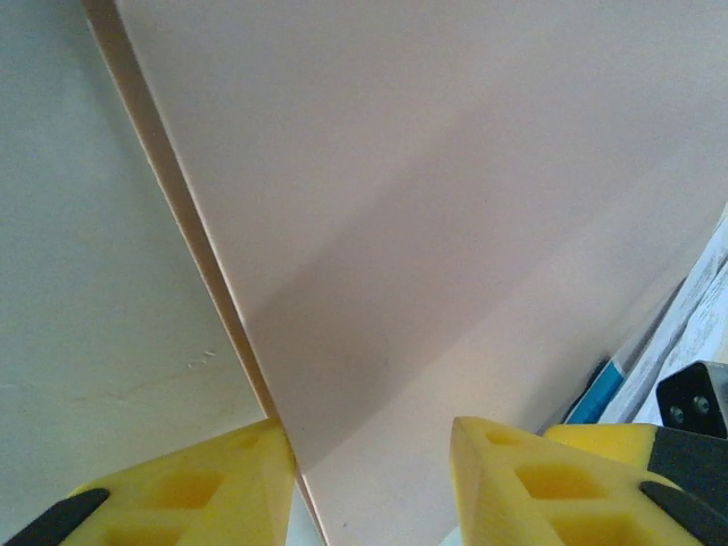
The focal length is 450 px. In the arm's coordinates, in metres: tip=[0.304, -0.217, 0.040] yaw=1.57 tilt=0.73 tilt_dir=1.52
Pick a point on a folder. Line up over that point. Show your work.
Folder: at (455, 205)
Going straight down, the gripper lands at: (312, 387)
Offset right in the image ≈ 0.048 m
Offset up in the image ≈ 0.035 m
Image right, in the arm's axes = (cos(yaw), sin(yaw)) = (cos(1.57), sin(1.57)) = (0.001, 1.000)
Image up, in the arm's axes = (-sin(yaw), cos(yaw)) = (-1.000, 0.001)
Move = offset right × image right + offset up × image up = 0.048 × (0.001, 1.000) + 0.035 × (-1.000, 0.001) = (-0.035, 0.048) m
Target = tip + move = (0.304, -0.217) + (-0.035, 0.048) = (0.269, -0.169) m
Length of the move = √((-0.035)² + 0.048²) = 0.059 m
Lined up before moving (within 0.02 m)? 0.059 ≥ 0.02, so no
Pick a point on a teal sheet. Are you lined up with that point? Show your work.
Teal sheet: at (597, 393)
Going straight down, the gripper lands at: (312, 387)
Offset right in the image ≈ 0.189 m
Offset up in the image ≈ -0.114 m
Image right, in the arm's axes = (cos(yaw), sin(yaw)) = (cos(1.57), sin(1.57)) = (0.001, 1.000)
Image up, in the arm's axes = (-sin(yaw), cos(yaw)) = (-1.000, 0.001)
Move = offset right × image right + offset up × image up = 0.189 × (0.001, 1.000) + (-0.114) × (-1.000, 0.001) = (0.114, 0.189) m
Target = tip + move = (0.304, -0.217) + (0.114, 0.189) = (0.418, -0.028) m
Length of the move = √(0.114² + 0.189²) = 0.221 m
Lined up (within 0.02 m)? 0.221 ≥ 0.02, so no
